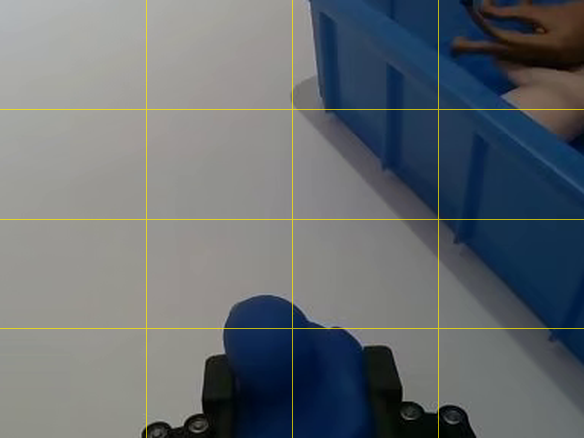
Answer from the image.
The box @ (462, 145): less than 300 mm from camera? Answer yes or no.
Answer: yes
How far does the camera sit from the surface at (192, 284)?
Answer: 224 mm
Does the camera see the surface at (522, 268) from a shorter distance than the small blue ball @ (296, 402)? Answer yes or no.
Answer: no
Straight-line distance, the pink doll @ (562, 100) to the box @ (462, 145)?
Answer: 60 mm
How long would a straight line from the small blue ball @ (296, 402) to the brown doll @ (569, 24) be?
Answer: 177 mm
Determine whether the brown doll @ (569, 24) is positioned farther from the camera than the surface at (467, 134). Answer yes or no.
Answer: yes
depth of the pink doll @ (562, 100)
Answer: 220 mm
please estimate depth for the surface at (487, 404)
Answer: 184 mm
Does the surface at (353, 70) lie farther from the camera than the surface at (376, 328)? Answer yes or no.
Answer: yes
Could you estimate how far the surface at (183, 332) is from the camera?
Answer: 211 mm
